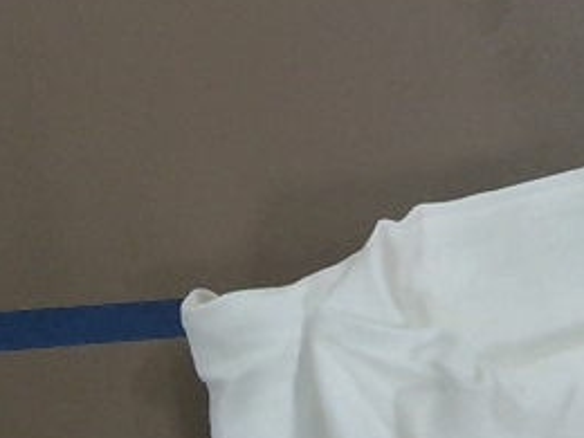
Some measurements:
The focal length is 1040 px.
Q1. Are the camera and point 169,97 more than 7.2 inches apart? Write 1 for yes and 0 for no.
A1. 1

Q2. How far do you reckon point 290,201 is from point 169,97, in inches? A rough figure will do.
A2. 2

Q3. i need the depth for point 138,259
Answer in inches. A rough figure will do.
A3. 11

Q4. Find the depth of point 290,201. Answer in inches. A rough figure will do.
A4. 11

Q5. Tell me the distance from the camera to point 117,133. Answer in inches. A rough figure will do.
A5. 11

